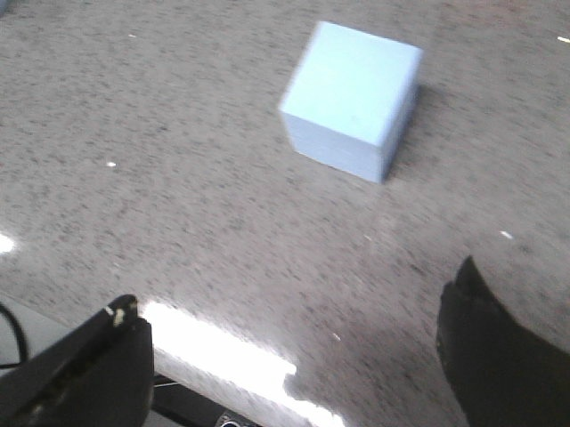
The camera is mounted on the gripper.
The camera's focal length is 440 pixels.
the spot at (351, 204) vs the spot at (193, 37), which is further away the spot at (193, 37)
depth from camera for the spot at (394, 88) 9.3 in
Tell me the distance from the camera to the spot at (357, 25). 12.6 in
Distance between the spot at (193, 37) and the spot at (394, 88) please 7.1 in
what depth is the spot at (157, 244) at 11.7 in
